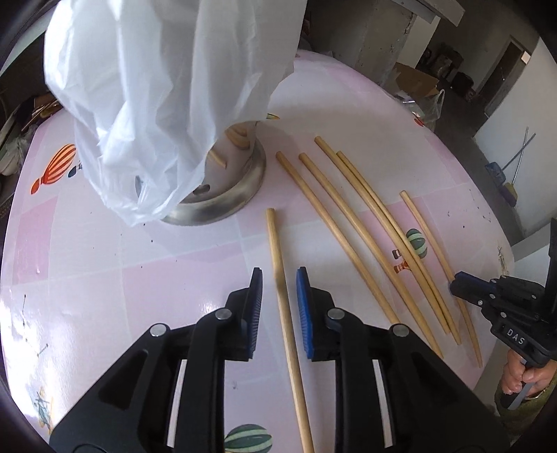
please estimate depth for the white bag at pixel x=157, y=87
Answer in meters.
0.042
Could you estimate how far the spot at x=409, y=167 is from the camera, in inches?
8.7
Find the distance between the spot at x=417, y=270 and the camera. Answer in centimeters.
15.9
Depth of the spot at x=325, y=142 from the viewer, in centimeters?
20.3
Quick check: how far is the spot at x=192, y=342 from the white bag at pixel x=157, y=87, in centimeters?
8.0
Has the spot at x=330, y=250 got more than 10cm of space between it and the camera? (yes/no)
yes
